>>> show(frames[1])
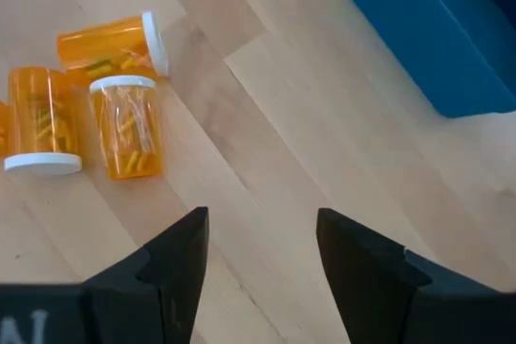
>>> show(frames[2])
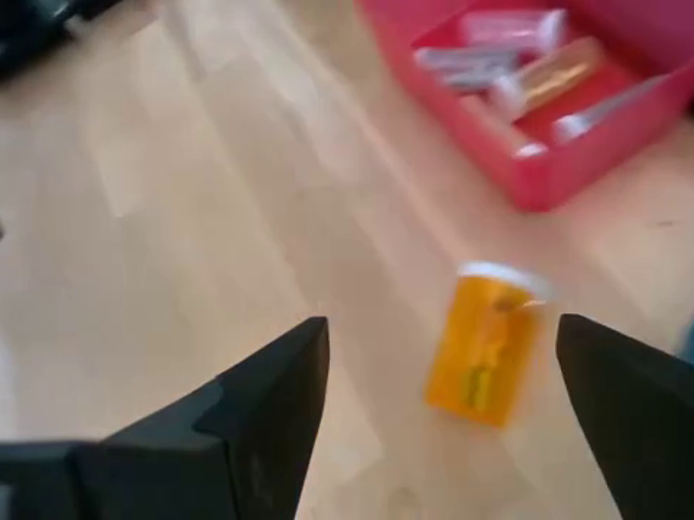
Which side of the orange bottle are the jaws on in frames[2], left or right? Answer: left
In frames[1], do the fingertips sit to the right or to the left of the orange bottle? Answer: right
